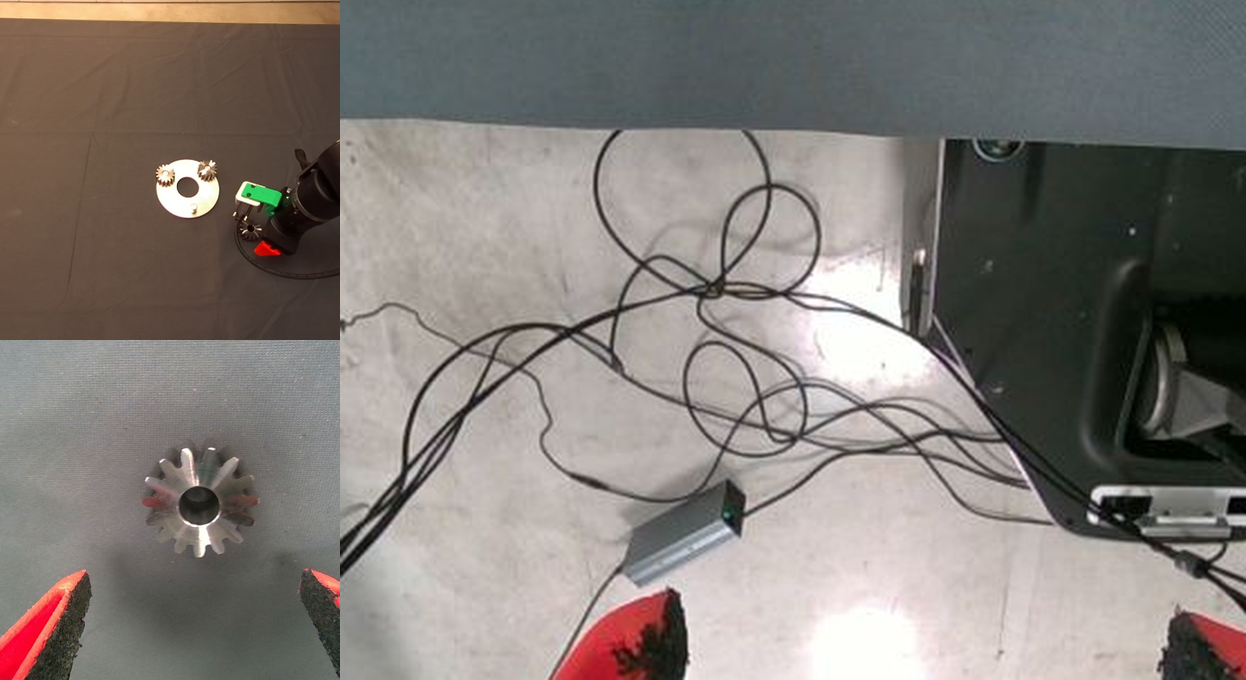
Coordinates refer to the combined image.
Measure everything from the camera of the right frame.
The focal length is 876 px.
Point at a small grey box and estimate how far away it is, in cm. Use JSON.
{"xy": [682, 535], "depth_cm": 135.7}
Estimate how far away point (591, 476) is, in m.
1.40
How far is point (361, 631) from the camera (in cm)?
161.7
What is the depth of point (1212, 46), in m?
0.20
